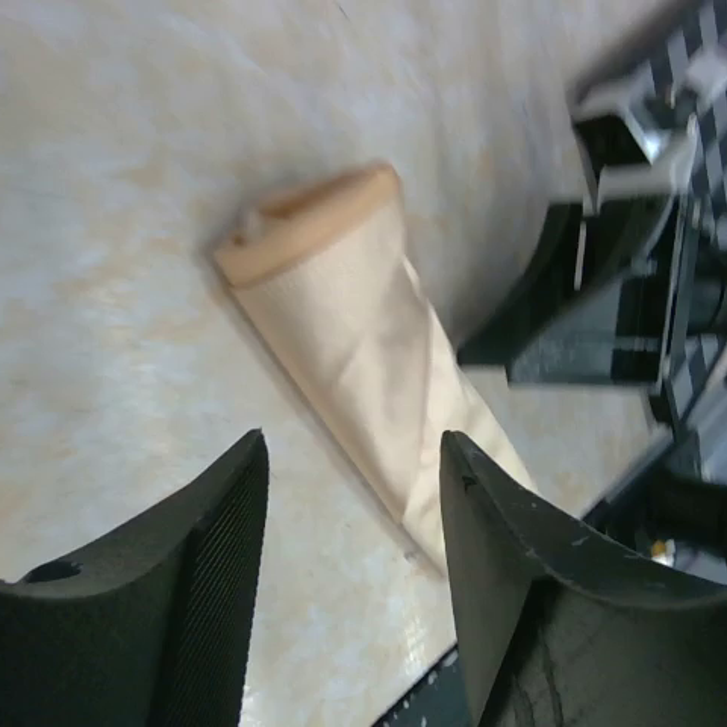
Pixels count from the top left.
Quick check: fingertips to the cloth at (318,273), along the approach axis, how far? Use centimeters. 11.1 cm
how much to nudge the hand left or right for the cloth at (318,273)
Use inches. 0.6 in to the left
